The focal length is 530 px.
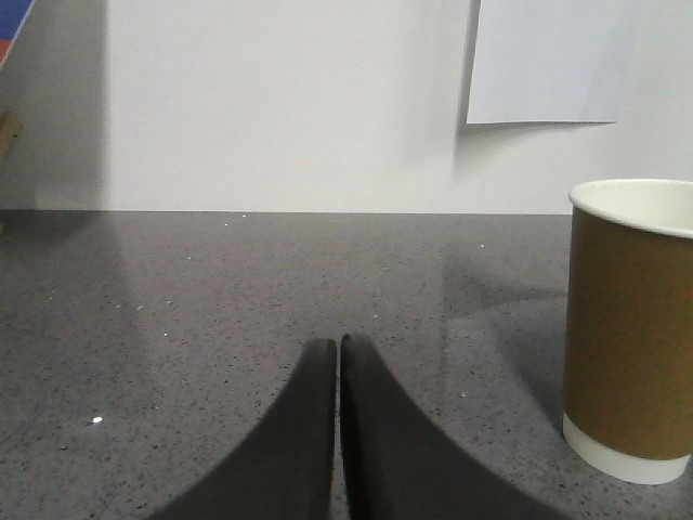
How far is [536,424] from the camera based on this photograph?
11.76 inches

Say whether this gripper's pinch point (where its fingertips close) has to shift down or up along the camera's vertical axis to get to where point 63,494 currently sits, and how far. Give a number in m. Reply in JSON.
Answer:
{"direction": "down", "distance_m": 0.089}

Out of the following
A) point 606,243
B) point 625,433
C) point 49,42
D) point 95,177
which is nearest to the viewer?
point 606,243

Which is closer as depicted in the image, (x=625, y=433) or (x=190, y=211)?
(x=625, y=433)

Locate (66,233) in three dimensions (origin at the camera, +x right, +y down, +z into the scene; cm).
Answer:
(-29.8, -0.6, 59.8)

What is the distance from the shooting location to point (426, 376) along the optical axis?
34.2 cm

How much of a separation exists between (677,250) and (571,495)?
126 mm

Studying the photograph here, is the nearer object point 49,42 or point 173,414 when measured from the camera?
point 173,414

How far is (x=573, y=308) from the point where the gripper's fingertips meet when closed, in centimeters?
18.2

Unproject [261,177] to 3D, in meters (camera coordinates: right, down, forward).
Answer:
(-0.091, -0.077, 0.660)

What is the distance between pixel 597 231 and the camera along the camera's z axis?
9.06 inches

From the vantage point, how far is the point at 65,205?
67.0 cm

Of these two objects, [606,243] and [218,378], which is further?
[218,378]

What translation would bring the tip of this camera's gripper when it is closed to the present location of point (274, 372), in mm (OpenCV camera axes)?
(-39, 55, 224)

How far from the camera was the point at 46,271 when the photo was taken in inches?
19.87

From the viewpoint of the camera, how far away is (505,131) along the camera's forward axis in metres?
0.639

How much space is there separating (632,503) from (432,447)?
9.15 inches

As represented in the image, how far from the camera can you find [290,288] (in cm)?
46.6

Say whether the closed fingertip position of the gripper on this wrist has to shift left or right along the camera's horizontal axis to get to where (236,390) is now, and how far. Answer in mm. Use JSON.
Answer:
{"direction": "left", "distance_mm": 60}

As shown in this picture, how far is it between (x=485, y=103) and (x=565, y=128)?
12.9 cm

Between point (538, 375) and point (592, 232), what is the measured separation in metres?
0.141

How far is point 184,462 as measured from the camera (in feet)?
0.901

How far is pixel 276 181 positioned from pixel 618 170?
417 mm

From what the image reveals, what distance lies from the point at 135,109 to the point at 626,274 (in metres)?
0.563

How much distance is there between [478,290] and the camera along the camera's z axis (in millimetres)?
459

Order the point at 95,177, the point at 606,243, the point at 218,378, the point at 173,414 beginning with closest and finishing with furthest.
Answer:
the point at 606,243 → the point at 173,414 → the point at 218,378 → the point at 95,177

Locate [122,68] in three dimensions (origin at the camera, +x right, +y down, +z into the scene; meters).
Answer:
(-0.242, -0.194, 0.613)
